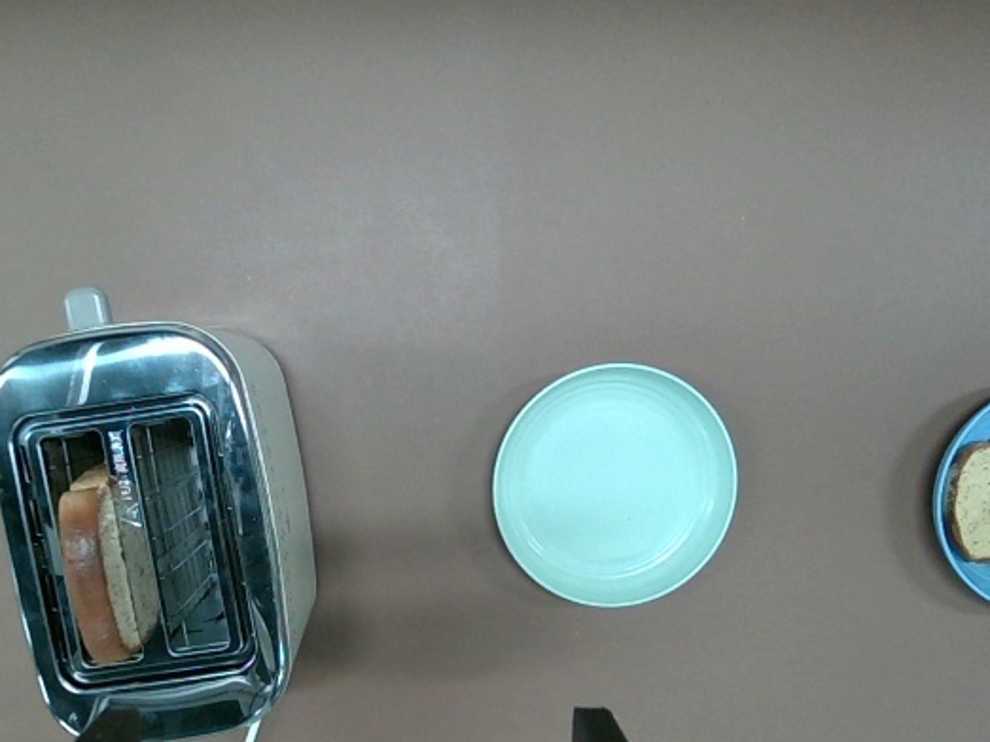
Which one is more in the foreground, the toaster or the pale mint-green plate at <616, 466>?
Answer:
the toaster
Which one is more in the foreground, the blue plate at <977, 430> or the slice at <106, 553>?
Answer:
the slice
how far is the slice at <106, 553> from the toaster at <178, 406> in real life
Give it in inches.
Answer:
3.5 in
Actual length of the slice at <106, 553>, please. Give it in inches.
Answer:
4.2 in
Would the pale mint-green plate at <616, 466> go between two walls 20 in apart? Reply YES or NO.
Answer:
YES
